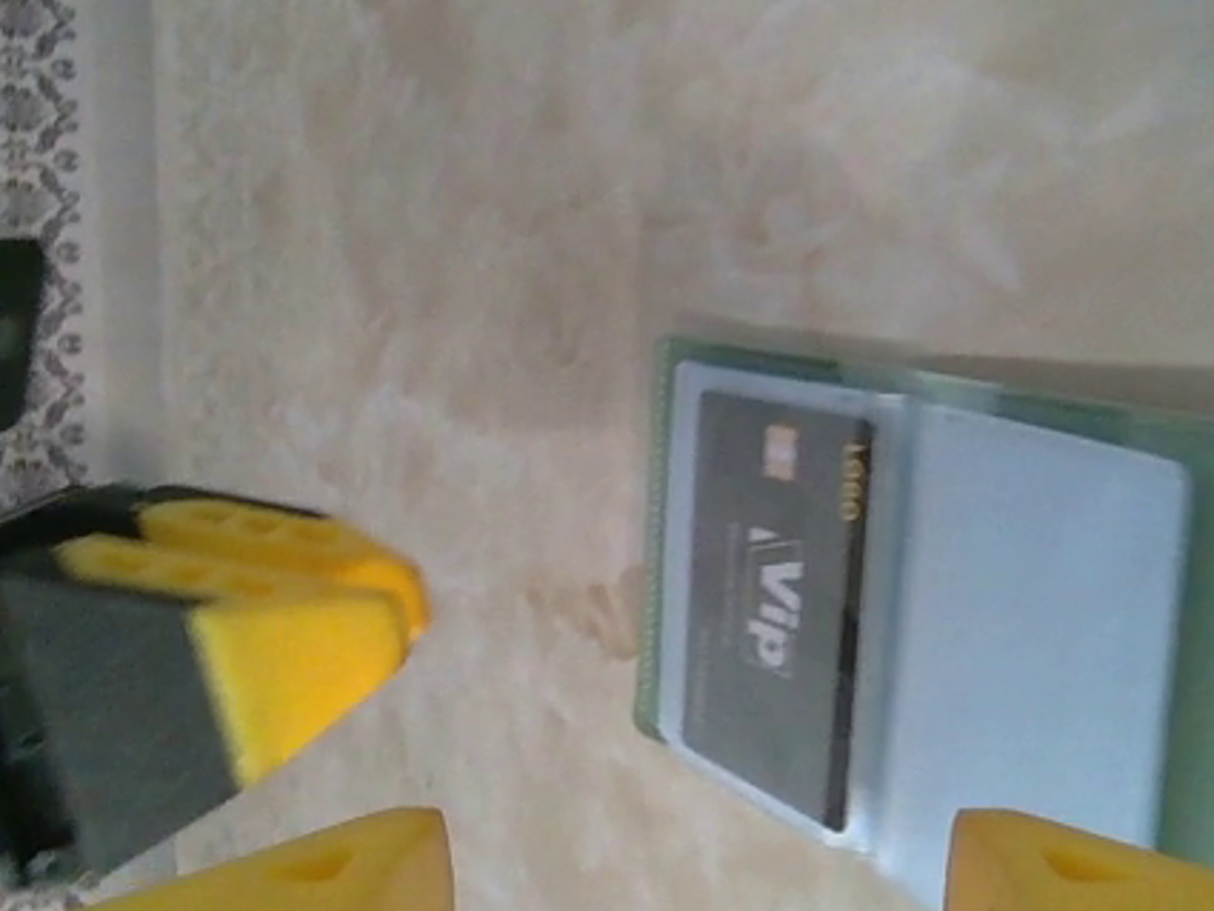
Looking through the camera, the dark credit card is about 24cm away.
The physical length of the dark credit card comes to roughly 8cm.
